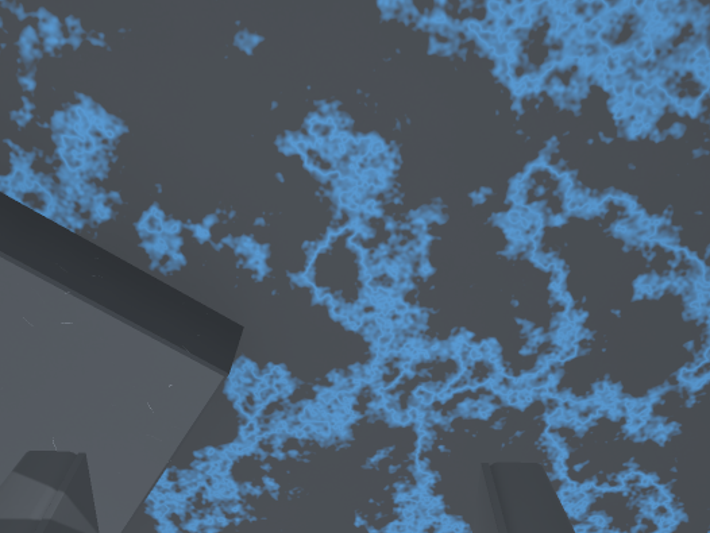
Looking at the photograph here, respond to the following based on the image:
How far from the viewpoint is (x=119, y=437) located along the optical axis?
0.570ft

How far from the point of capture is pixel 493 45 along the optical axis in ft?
0.53

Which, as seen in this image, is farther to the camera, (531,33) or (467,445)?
(467,445)

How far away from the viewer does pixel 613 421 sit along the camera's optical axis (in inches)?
7.98

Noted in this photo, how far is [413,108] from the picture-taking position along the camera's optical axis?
16.8cm

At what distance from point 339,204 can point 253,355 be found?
50 millimetres

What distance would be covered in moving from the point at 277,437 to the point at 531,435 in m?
0.07

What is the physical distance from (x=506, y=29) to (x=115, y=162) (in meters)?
0.10

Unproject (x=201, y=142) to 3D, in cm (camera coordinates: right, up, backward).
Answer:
(-3.8, 3.0, -17.1)

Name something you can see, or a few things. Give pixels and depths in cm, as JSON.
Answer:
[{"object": "box", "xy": [39, 358], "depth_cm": 16.5}]

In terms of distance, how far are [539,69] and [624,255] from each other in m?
0.05

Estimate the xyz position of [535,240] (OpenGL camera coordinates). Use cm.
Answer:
(4.6, 0.7, -18.1)

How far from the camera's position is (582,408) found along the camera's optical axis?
201mm

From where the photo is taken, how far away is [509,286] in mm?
186

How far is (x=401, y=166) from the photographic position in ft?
0.57

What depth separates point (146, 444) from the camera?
17.4cm
